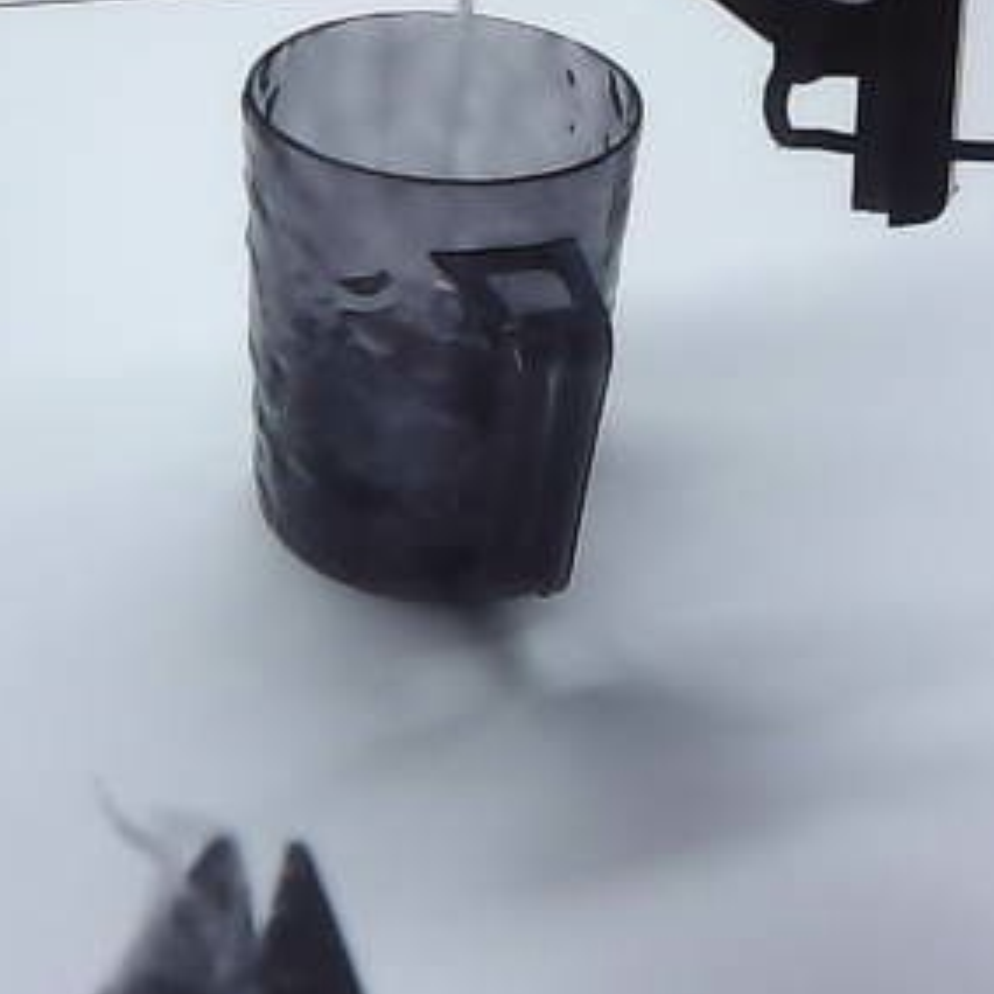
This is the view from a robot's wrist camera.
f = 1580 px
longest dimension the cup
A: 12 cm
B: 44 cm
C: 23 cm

A

